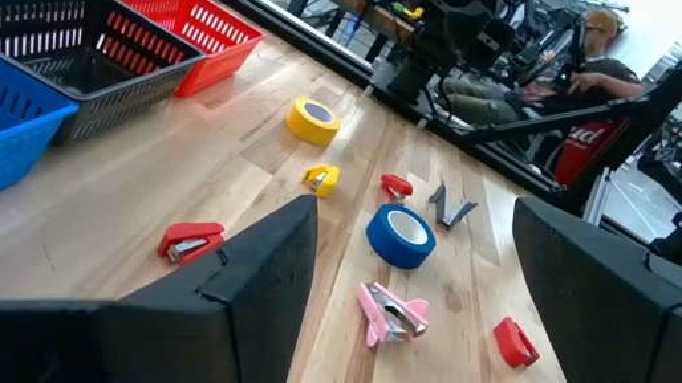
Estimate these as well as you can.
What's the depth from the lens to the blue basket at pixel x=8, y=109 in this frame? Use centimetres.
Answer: Approximately 25.0 centimetres
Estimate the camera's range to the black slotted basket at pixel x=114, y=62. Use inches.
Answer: Approximately 15.4 inches
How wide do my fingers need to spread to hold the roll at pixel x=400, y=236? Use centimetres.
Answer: Approximately 6.1 centimetres
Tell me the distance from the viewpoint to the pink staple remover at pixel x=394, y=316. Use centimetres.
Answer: Approximately 31.8 centimetres
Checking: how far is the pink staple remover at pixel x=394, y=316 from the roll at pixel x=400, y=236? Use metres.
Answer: Approximately 0.084 metres
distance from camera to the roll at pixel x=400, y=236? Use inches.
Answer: Approximately 15.3 inches
